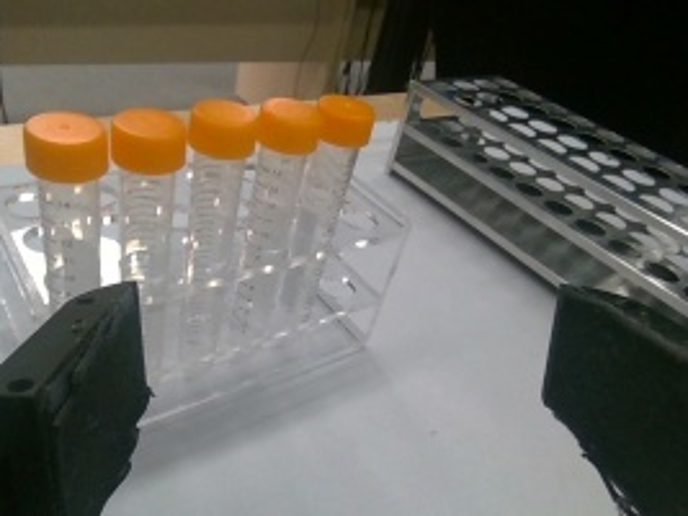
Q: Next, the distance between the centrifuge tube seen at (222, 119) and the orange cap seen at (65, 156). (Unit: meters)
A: 0.048
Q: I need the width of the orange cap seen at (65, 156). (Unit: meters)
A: 0.020
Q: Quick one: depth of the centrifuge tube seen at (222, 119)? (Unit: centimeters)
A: 16.5
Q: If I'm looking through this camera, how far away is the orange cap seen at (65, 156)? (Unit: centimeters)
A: 14.0
